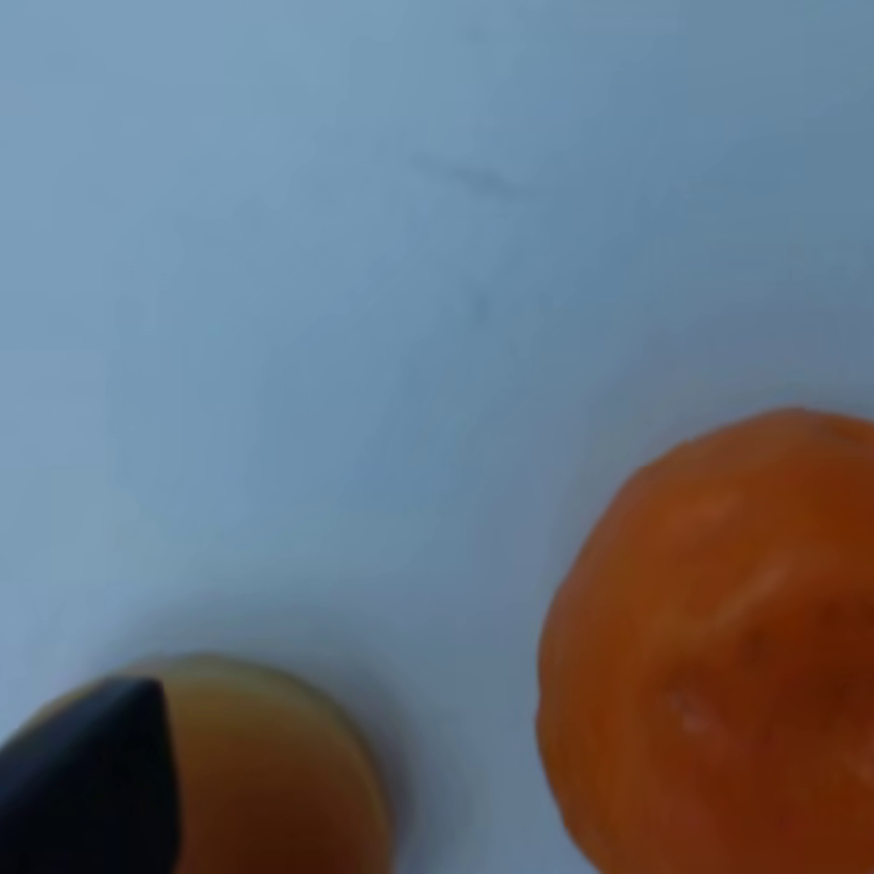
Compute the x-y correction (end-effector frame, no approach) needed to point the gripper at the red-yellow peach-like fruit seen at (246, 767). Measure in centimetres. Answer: left 5.1, then down 3.0
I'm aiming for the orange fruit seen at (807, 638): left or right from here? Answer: right
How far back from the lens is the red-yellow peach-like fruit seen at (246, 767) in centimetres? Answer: 16.0
